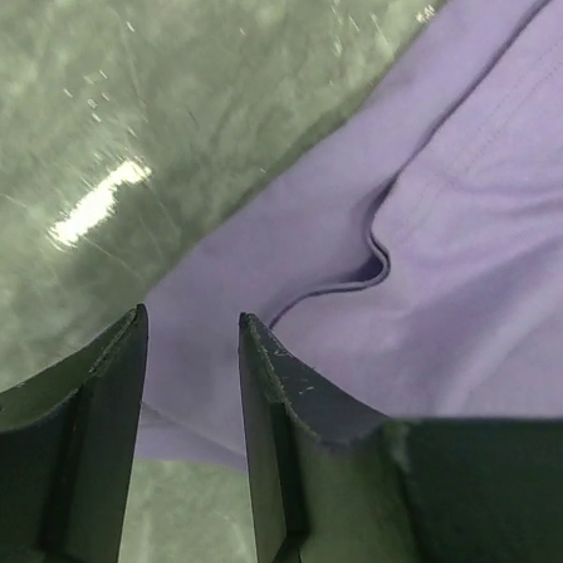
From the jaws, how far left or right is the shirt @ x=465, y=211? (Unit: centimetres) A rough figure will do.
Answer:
right: 10 centimetres
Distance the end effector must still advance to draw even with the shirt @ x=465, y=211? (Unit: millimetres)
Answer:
approx. 54 millimetres
